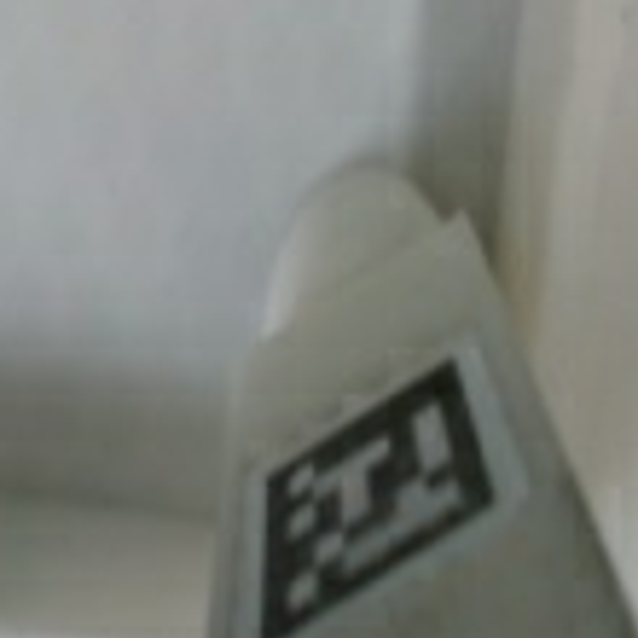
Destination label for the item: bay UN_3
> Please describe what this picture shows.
The picture is a blurry close view of a pale grey object with a rounded end and a square black-and-white patterned marker on it, set against plain pale surfaces.
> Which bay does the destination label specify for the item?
The label specifies bay UN_3.
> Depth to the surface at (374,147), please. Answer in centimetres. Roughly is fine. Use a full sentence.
The z-distance from the camera to the surface at (374,147) is 14 centimeters.
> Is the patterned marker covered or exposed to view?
The patterned marker is exposed to view.
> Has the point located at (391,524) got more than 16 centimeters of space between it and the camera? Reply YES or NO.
NO.
